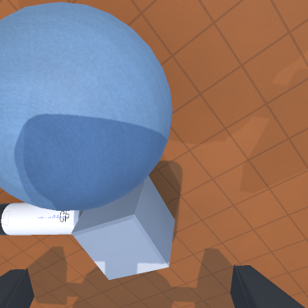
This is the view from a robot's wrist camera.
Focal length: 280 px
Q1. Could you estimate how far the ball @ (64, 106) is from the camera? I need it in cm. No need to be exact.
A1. 7 cm

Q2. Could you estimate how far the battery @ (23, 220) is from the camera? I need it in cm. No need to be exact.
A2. 15 cm

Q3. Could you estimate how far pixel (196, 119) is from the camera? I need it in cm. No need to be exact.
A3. 13 cm

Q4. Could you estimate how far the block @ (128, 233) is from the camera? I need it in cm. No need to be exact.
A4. 12 cm

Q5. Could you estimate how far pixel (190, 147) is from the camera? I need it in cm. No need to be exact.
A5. 14 cm

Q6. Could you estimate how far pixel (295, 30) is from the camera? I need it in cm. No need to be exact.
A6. 10 cm

